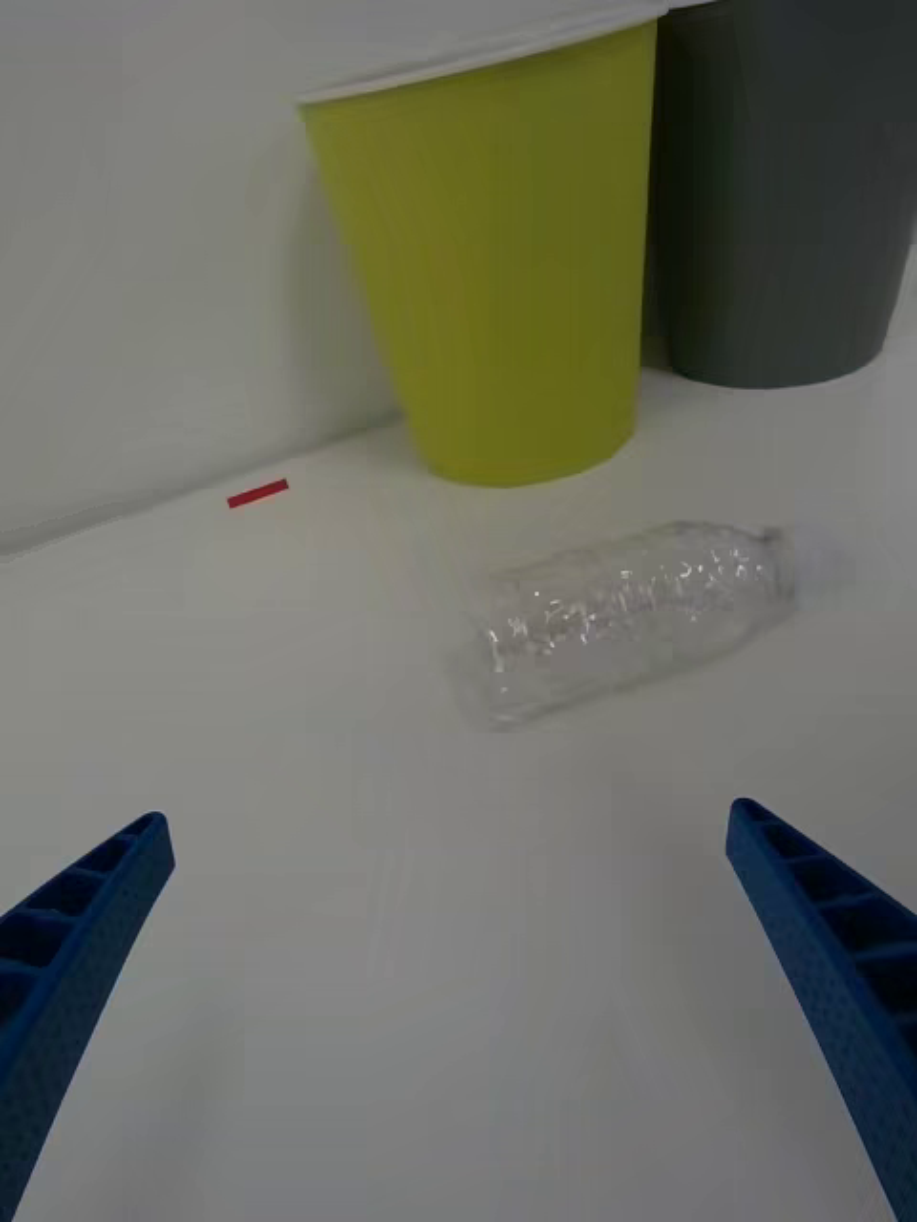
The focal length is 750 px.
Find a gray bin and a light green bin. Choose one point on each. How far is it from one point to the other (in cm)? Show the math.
Gray bin: pixel (784, 182), depth: about 44.1 cm
Light green bin: pixel (497, 260), depth: about 39.1 cm
Difference in the image plane: about 18.7 cm
Depth difference = 44.1 - 39.1 = 5.0 cm
Total distance = sqrt(difference in the image plane^2 + depth difference^2) = sqrt(18.7^2 + 5.0^2) = 19.4 cm
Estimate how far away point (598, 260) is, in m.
0.41
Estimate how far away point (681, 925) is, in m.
0.25
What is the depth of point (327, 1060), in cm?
23.7
